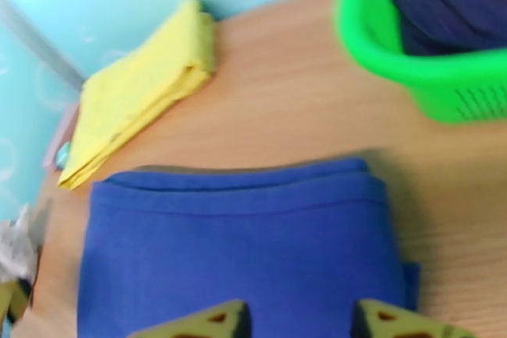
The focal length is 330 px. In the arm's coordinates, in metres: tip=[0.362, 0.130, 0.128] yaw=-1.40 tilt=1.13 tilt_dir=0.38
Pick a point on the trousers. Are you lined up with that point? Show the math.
Trousers: pixel (240, 241)
Where the gripper would land if it went straight down: (381, 329)
Gap right in the image ≈ -0.087 m
Gap up in the image ≈ 0.064 m
Image right, in the arm's axes = (cos(yaw), sin(yaw)) = (cos(-1.40), sin(-1.40)) = (0.170, -0.985)
Image up, in the arm's axes = (-sin(yaw), cos(yaw)) = (0.985, 0.170)
Move = gap right · image right + gap up · image up = -0.087 · (0.170, -0.985) + 0.064 · (0.985, 0.170) = (0.048, 0.097) m
Target = tip + move = (0.362, 0.130) + (0.048, 0.097) = (0.410, 0.227) m
Length of the move = √(0.048² + 0.097²) = 0.108 m
Lined up (within 0.02 m)? 0.108 ≥ 0.02, so no
